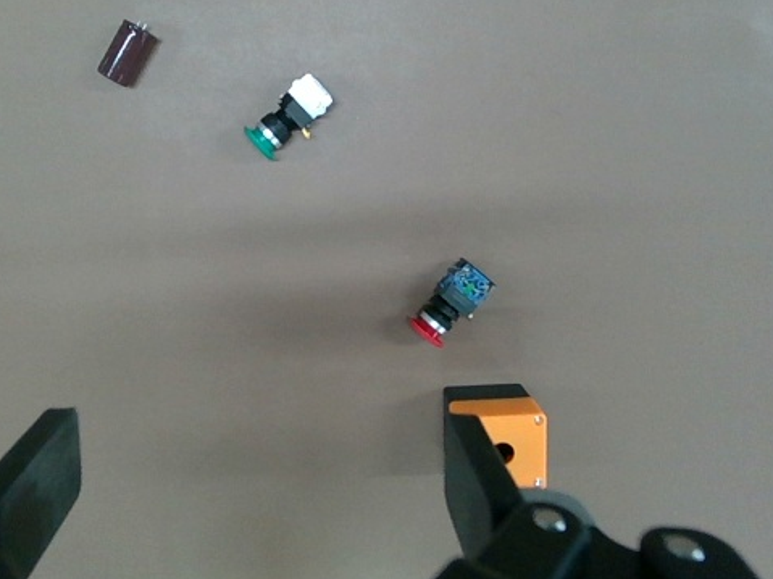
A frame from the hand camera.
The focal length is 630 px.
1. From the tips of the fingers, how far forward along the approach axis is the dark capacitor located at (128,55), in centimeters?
Around 39 centimeters.
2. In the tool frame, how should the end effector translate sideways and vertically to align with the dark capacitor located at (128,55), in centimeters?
Left 14 centimeters, up 14 centimeters.
